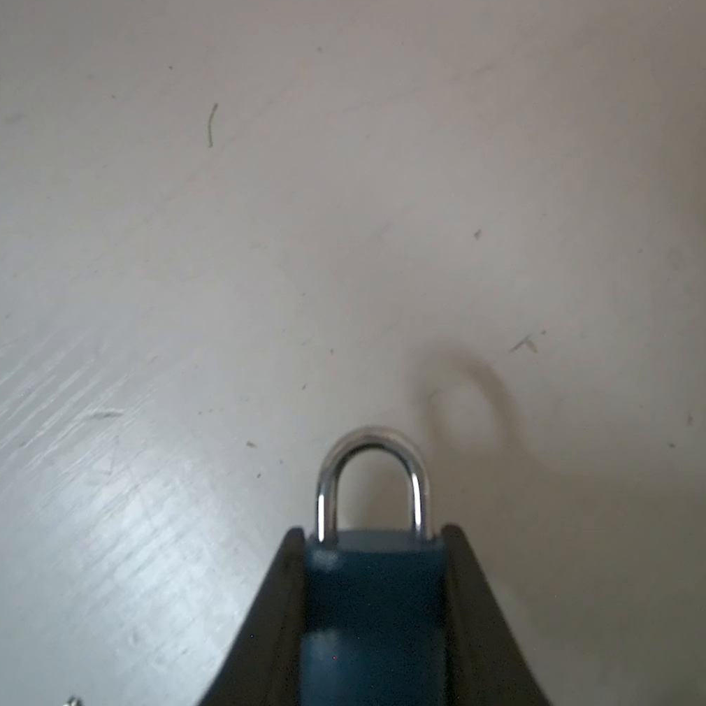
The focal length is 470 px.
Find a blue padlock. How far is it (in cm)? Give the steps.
Location: (393, 581)
Edges: (305, 572), (444, 572)
Apparent size = 444 - 305 = 139 px
True size ~ 2.3 cm
Distance from the camera = focal length * true size / apparent size = 470 * 2.3 / 139 = 7.8 cm
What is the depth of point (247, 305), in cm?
12.3
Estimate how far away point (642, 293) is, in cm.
11.8
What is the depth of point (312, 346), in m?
0.120
